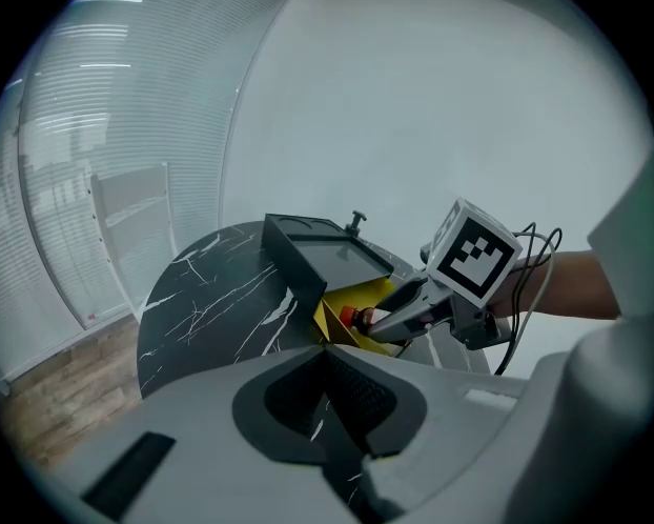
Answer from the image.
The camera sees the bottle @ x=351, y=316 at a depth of 23.2 centimetres.
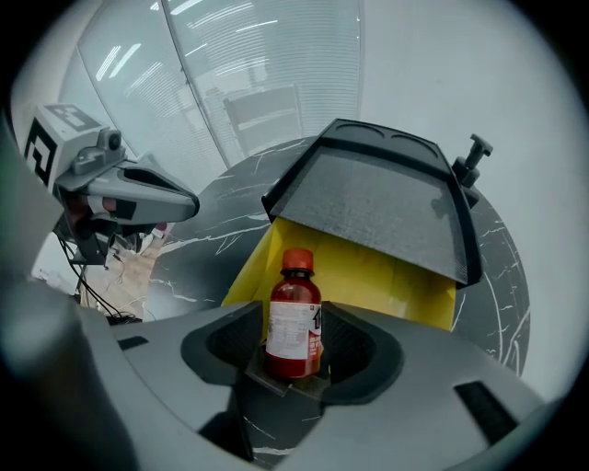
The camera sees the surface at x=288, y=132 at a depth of 63.3 centimetres.
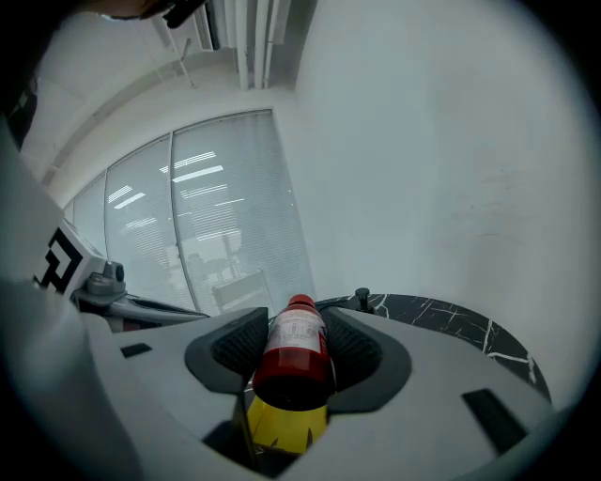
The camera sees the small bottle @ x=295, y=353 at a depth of 6.9 centimetres.
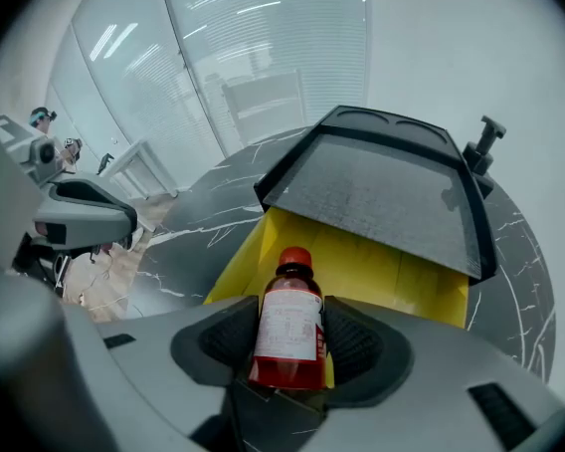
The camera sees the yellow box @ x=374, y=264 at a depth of 13.7 centimetres.
